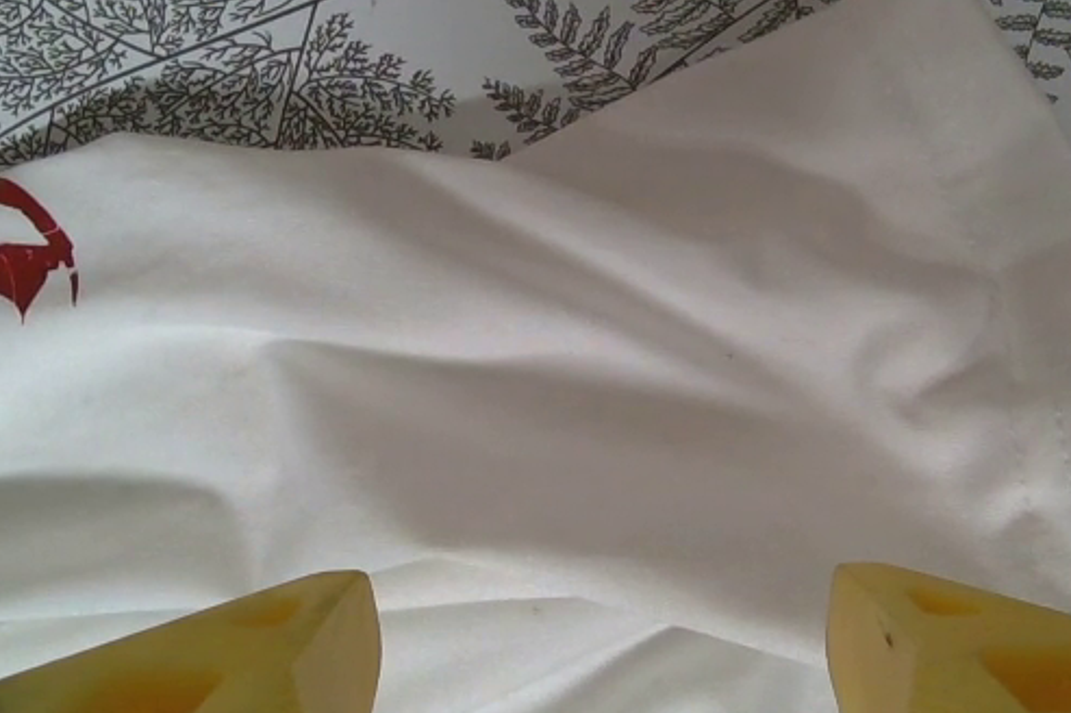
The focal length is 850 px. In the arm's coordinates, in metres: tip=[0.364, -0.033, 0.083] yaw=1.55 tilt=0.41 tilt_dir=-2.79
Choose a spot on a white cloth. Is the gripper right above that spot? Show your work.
White cloth: at (609, 392)
Going straight down, the gripper lands at: (652, 459)
Error right in the picture ~ -0.008 m
Error up in the picture ~ 0.012 m
Picture right, in the arm's axes = (cos(yaw), sin(yaw)) = (cos(1.55), sin(1.55)) = (0.021, 1.000)
Picture up, in the arm's axes = (-sin(yaw), cos(yaw)) = (-1.000, 0.021)
Move = error right * picture right + error up * picture up = -0.008 * (0.021, 1.000) + 0.012 * (-1.000, 0.021) = (-0.012, -0.008) m
New position = tip + move = (0.364, -0.033) + (-0.012, -0.008) = (0.352, -0.041) m
Length of the move = sqrt((-0.012)**2 + (-0.008)**2) = 0.014 m
Lined up (within 0.02 m)? 0.014 < 0.02, so yes
